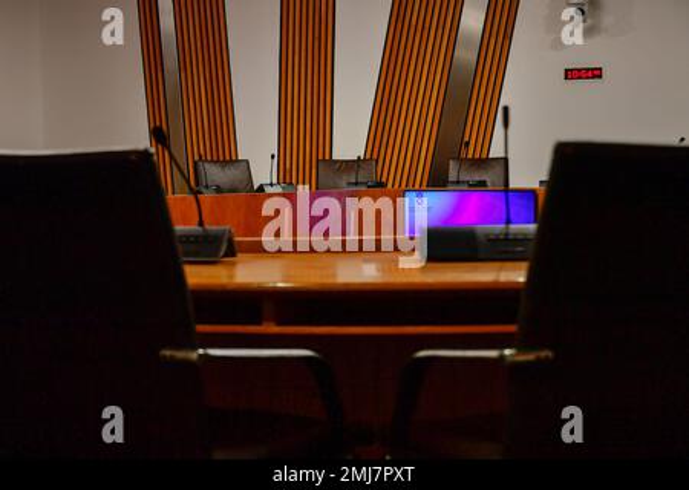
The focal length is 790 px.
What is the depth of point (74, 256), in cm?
175.7
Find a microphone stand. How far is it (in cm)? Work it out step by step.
Pixel: (507, 169)
Opposite edges: (506, 106), (507, 238)
Size in pixels = √((507 − 506)² + (238 − 106)²) = 132 px
True size ≈ 40.6 cm
Depth = focal length × true size ÷ size in pixels = 790 × 40.6 ÷ 132 = 243.0 cm
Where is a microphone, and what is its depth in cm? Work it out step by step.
Pixel: (202, 233)
Opposite edges: (156, 126), (213, 261)
Size in pixels = √((213 − 156)² + (261 − 126)²) = 147 px
True size ≈ 49.2 cm
Depth = focal length × true size ÷ size in pixels = 790 × 49.2 ÷ 147 = 264.4 cm
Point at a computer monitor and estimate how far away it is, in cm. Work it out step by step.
Pixel: (470, 207)
Opposite edges: (408, 209), (536, 207)
Size in pixels = √((536 − 408)² + (209 − 207)²) = 128 px
True size ≈ 52.1 cm
Depth = focal length × true size ÷ size in pixels = 790 × 52.1 ÷ 128 = 321.6 cm
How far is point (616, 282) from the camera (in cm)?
171.6
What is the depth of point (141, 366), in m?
1.806
